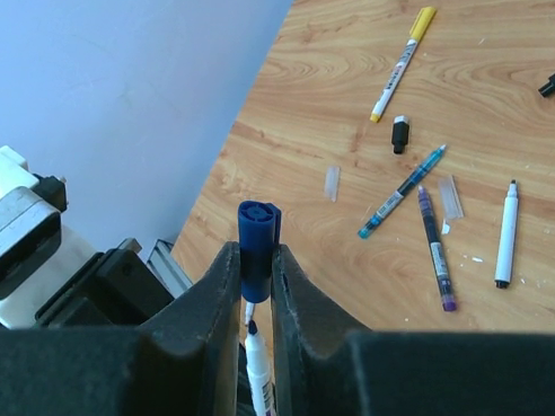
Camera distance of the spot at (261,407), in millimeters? Estimated at 212 mm.
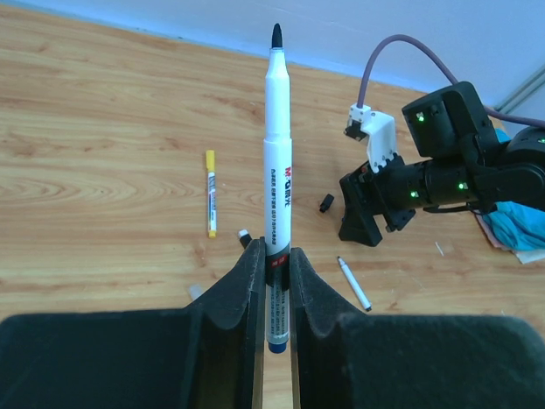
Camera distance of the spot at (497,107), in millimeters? Estimated at 927 mm.
